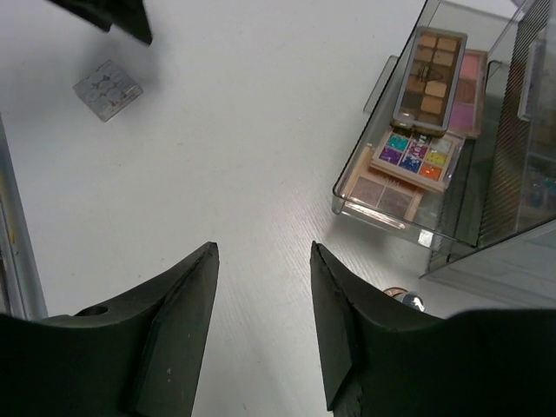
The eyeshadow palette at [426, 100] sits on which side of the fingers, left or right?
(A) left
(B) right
B
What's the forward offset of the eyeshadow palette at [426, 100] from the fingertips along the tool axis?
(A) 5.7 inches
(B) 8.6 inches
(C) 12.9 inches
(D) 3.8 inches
B
